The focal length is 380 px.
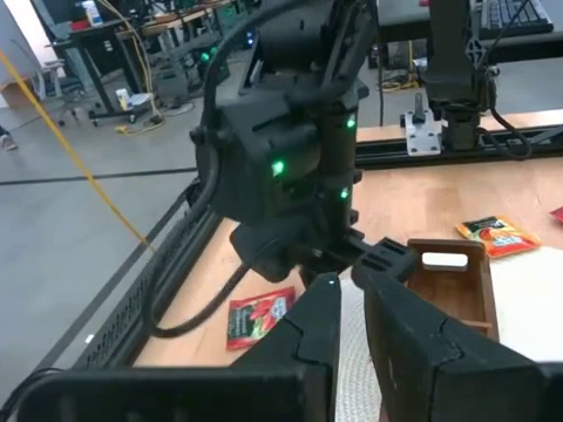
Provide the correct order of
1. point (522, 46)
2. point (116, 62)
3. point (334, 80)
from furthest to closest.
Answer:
point (116, 62)
point (522, 46)
point (334, 80)

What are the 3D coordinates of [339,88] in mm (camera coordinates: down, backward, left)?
(-75, -231, -36)

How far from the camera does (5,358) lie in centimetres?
164.7

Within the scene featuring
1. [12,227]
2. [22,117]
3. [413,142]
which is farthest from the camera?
[22,117]

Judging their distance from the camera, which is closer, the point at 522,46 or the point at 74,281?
the point at 522,46

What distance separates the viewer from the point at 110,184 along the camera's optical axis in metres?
2.901

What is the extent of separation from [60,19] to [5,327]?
316.8 centimetres

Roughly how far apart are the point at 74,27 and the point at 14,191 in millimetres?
1680

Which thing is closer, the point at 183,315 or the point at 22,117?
the point at 183,315

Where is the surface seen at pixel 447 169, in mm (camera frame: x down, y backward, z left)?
(-63, -555, -251)

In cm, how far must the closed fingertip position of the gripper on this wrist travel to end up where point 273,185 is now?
12.1

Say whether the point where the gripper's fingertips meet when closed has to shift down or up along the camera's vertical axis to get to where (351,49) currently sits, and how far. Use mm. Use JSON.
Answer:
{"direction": "up", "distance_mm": 117}

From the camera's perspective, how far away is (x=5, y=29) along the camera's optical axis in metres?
4.127

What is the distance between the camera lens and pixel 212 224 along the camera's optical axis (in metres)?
0.556

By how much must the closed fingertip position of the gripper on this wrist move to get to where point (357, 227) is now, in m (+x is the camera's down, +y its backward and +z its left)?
(0.002, -0.379, -0.080)

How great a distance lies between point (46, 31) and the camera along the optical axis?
150.24 inches

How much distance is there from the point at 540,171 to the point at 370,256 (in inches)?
14.67

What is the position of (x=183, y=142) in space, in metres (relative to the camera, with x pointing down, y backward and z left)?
(-0.585, -3.321, 0.826)

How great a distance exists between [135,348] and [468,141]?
51.9 cm

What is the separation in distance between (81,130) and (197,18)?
1799mm

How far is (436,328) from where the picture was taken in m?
0.067

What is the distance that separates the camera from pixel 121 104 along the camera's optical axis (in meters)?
4.099

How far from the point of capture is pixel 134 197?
2.630 m

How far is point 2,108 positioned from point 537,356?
614.7 cm

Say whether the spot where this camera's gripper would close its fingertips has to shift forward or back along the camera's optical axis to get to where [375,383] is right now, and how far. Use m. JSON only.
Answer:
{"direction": "forward", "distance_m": 0.197}

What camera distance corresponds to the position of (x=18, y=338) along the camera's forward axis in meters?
1.731
